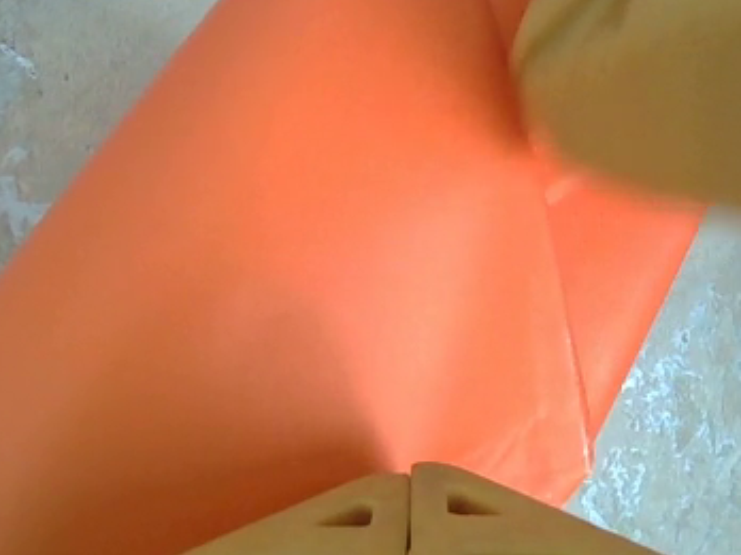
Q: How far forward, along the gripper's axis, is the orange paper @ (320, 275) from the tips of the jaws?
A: 1.0 centimetres
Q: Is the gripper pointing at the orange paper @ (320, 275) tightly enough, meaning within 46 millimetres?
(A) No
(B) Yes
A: (B) Yes
